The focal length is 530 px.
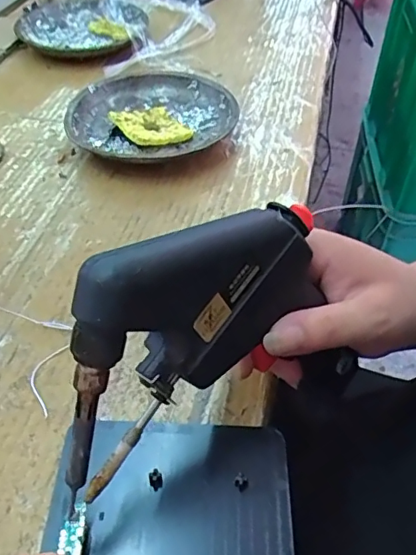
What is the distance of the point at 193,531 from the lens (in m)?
0.24

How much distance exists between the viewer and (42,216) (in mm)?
405

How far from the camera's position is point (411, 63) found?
1.02 meters

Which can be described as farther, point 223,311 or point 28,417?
point 28,417

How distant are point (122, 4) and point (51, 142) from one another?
0.884 feet

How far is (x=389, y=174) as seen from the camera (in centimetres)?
111.7

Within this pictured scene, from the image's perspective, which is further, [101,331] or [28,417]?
[28,417]

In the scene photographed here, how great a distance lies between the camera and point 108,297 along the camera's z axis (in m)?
0.18

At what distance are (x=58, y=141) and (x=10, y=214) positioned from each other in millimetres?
108

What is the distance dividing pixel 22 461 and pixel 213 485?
9.8cm

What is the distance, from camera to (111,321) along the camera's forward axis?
18.2 cm

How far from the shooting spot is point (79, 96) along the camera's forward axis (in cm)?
48.6

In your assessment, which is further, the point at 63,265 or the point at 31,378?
the point at 63,265

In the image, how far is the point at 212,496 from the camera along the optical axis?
9.83 inches

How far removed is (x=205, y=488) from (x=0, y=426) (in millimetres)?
114

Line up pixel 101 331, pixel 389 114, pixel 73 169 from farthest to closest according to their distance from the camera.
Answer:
pixel 389 114, pixel 73 169, pixel 101 331

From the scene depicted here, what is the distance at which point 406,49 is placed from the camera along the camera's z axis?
3.456ft

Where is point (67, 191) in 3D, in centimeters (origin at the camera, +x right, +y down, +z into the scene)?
(-11.3, -6.9, 42.7)

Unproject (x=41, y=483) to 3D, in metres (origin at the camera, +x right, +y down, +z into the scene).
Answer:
(-0.083, 0.102, 0.251)

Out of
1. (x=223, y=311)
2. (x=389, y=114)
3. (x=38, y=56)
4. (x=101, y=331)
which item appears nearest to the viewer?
(x=101, y=331)

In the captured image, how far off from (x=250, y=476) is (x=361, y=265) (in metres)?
0.12

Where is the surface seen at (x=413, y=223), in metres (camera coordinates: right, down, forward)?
(0.407, -0.106, 1.078)

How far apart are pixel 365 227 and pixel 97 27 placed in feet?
2.54
